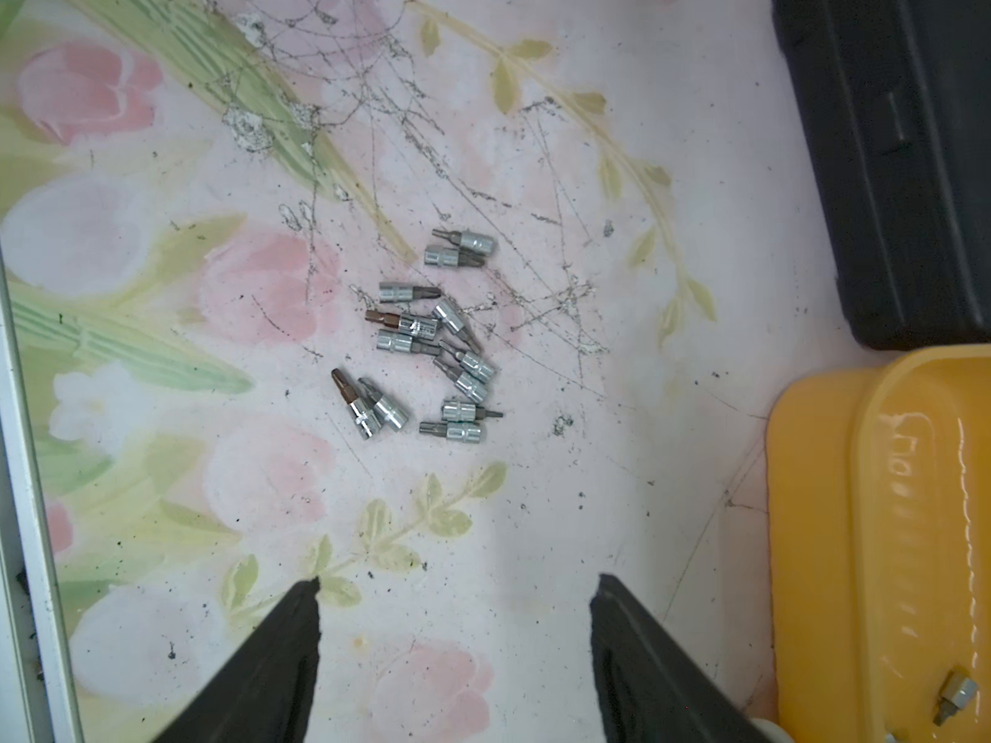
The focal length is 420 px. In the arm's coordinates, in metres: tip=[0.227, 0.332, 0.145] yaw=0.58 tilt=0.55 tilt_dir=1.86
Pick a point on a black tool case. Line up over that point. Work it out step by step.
Black tool case: at (921, 81)
Spot straight below the gripper: (411, 478)
Offset right in the picture ≈ 0.241 m
Offset up in the picture ≈ 0.187 m
Picture right, in the arm's axes = (cos(yaw), sin(yaw)) = (cos(0.58), sin(0.58)) = (0.836, 0.548)
Picture up, in the arm's axes = (-sin(yaw), cos(yaw)) = (-0.548, 0.836)
Move = offset right × picture right + offset up × picture up = 0.241 × (0.836, 0.548) + 0.187 × (-0.548, 0.836) = (0.099, 0.288) m
Target = tip + move = (0.227, 0.332) + (0.099, 0.288) = (0.326, 0.620) m
Length of the move = √(0.099² + 0.288²) = 0.305 m
Lined up before the move (within 0.02 m)? 0.305 ≥ 0.02, so no
